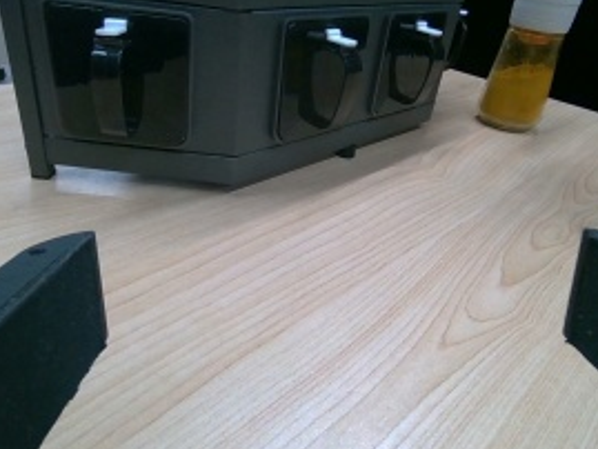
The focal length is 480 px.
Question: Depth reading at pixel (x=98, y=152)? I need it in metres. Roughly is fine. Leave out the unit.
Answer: 0.33

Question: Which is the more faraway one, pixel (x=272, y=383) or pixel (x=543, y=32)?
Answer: pixel (x=543, y=32)

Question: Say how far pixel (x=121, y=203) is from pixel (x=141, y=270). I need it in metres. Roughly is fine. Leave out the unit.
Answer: 0.08

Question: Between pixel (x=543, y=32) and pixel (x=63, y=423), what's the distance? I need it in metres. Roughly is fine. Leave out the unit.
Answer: 0.53

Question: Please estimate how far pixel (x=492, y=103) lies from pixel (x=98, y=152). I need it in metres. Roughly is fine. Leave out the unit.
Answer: 0.42

